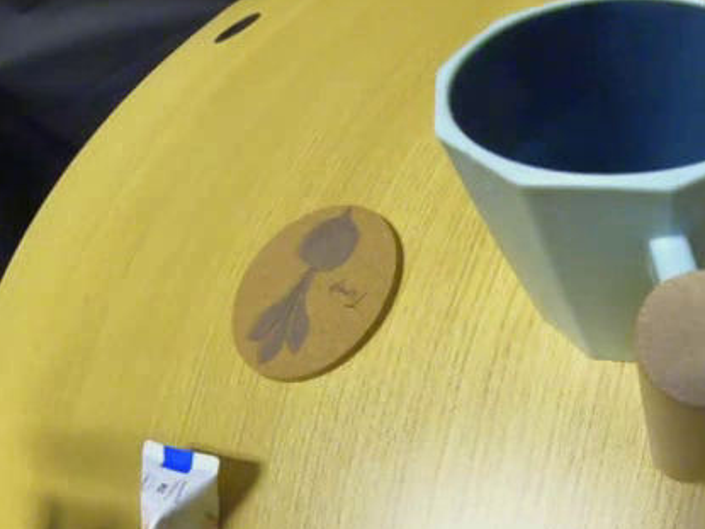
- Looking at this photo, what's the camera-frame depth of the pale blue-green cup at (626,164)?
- 162 millimetres
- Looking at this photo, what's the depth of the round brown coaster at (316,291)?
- 233 millimetres
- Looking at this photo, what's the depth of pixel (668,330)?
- 61 millimetres
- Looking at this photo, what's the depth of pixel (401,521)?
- 165 millimetres
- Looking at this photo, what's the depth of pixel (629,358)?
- 148 millimetres
